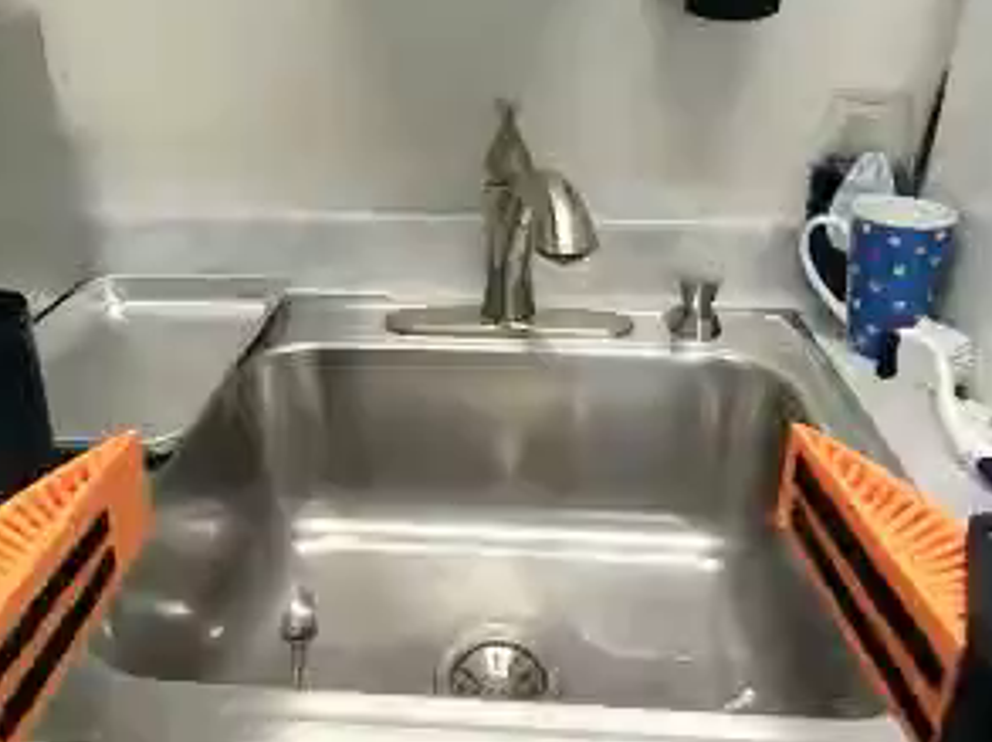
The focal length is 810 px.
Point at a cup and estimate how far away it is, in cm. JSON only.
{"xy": [895, 235], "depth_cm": 72.7}
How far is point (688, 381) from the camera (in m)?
0.805
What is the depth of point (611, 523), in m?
0.839
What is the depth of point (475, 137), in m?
0.896
